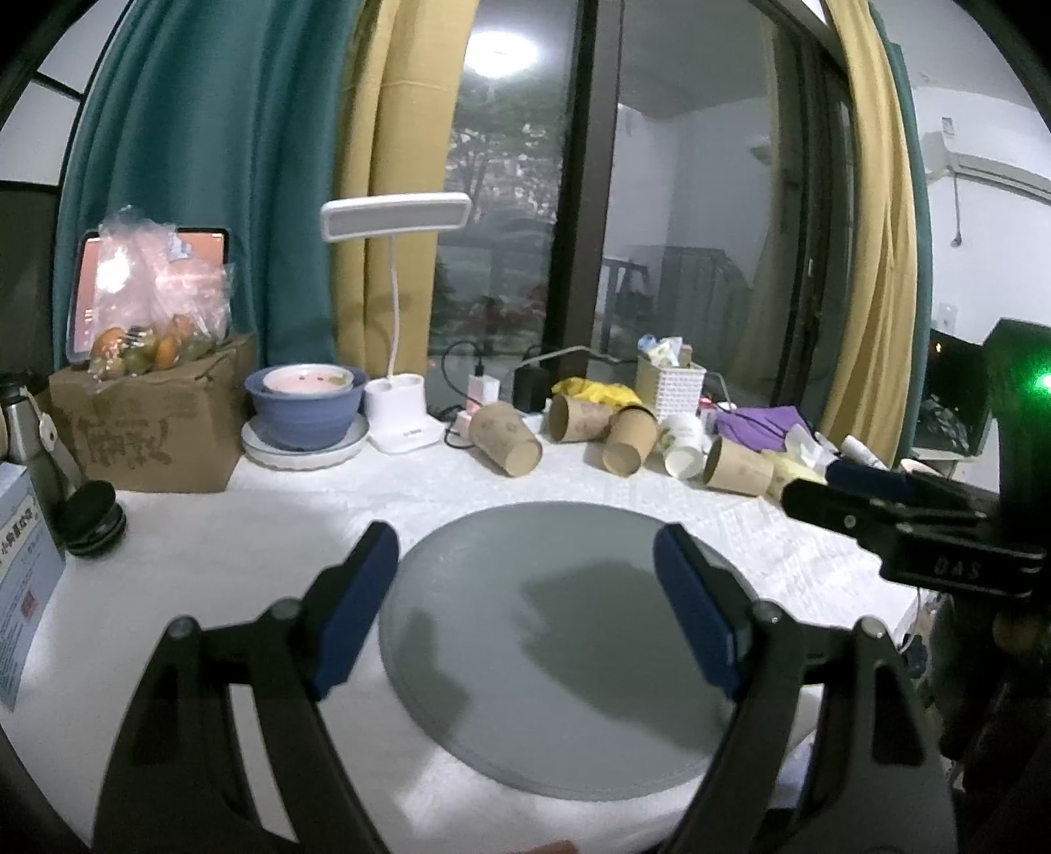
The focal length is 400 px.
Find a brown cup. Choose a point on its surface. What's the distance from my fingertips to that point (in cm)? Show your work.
Where the fingertips would meet: pixel (522, 530), depth ≈ 13.1 cm
Brown cup: pixel (498, 431), depth ≈ 48.9 cm
Forward = object depth - fingertip depth = 48.9 - 13.1 = 35.8 cm
Right of the fingertips ≈ -3.0 cm
Down from the fingertips ≈ -2.8 cm
Straight-line distance = √(forward² + right² + down²) = √(35.8² + (-3.0)² + (-2.8)²) = 36.0 cm
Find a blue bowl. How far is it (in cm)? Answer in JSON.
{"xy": [301, 422], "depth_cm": 41.4}
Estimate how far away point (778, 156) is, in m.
0.85
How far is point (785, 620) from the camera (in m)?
0.07
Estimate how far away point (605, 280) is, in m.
0.78
